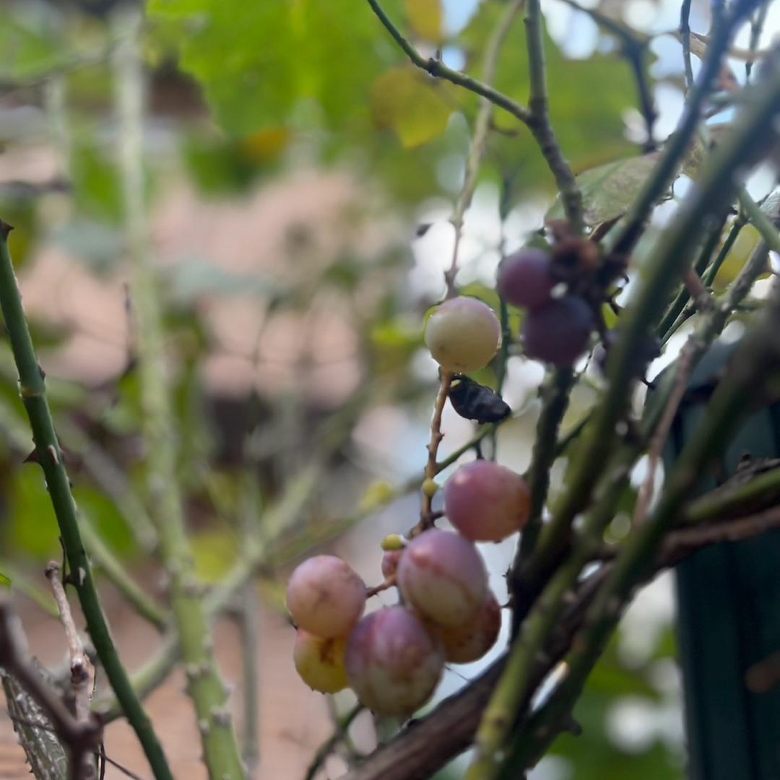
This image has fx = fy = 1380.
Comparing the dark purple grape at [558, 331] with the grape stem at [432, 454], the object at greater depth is the grape stem.
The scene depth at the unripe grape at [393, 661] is 9.4 inches.
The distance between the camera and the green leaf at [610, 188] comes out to 12.0 inches.
